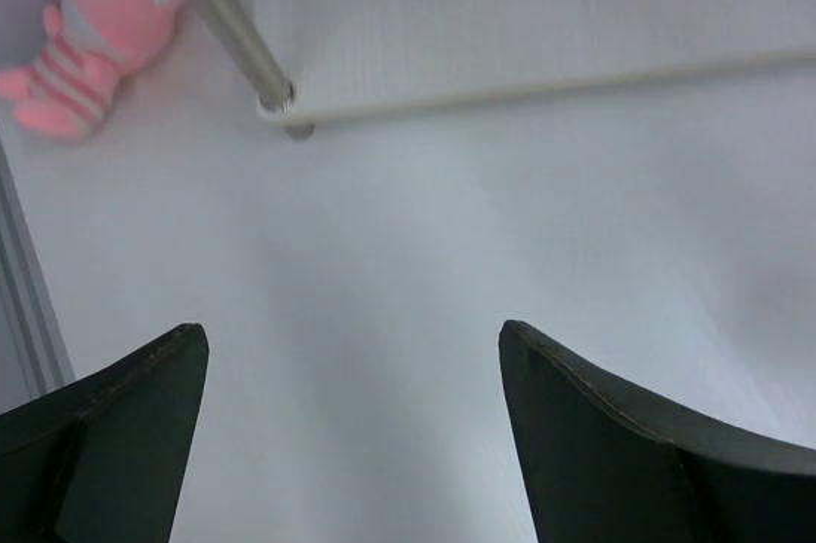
<question>Euclidean distance, fingertips → the metal leg near column 228, row 23, in centimetres? Answer in a sentence.</question>
<answer>I estimate 27.3 centimetres.</answer>
